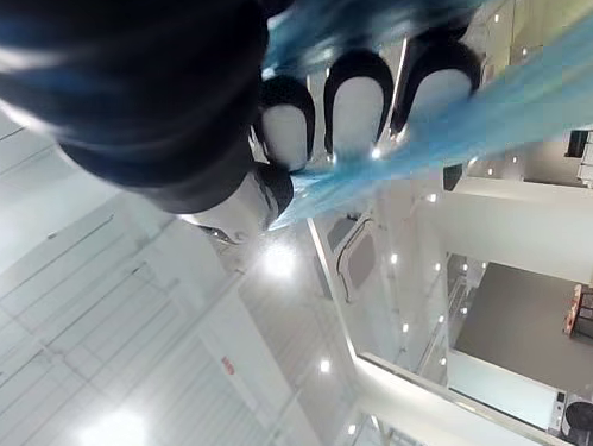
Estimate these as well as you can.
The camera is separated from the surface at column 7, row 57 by 0.043 metres.
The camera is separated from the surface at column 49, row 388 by 1.887 metres.
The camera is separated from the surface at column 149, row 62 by 0.047 metres.
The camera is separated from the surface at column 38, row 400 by 1.860 metres.
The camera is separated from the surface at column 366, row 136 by 0.114 metres.
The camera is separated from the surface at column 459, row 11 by 0.081 metres.
